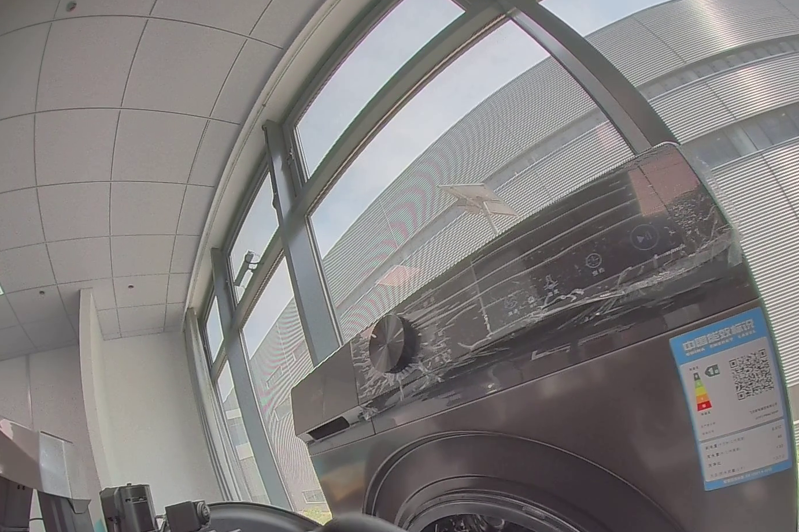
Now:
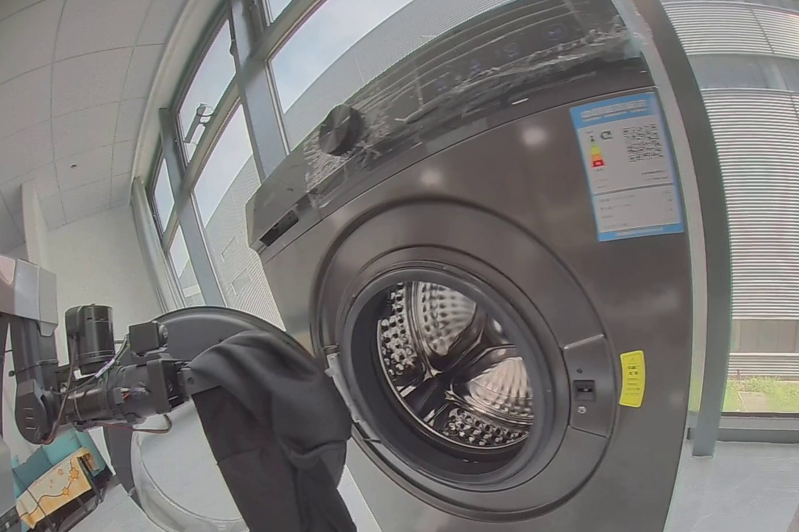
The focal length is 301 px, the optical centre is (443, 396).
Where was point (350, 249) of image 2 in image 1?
[408, 468]
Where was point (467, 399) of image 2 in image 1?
out of view
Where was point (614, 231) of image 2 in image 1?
[721, 478]
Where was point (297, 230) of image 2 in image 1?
[347, 436]
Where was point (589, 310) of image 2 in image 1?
out of view
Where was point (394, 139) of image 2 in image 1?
[459, 367]
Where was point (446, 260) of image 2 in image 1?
[522, 497]
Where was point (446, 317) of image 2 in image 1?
hidden
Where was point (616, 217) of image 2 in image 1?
[723, 463]
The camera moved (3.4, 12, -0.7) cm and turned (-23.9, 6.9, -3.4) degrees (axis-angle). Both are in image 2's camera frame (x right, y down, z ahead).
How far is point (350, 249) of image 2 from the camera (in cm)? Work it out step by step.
Same point in image 1: (408, 468)
Lens distortion: too large to triangulate
Estimated depth: about 34.6 cm
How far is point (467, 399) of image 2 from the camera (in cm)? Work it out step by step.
Same point in image 1: out of view, so can't triangulate
Estimated depth: about 72.5 cm
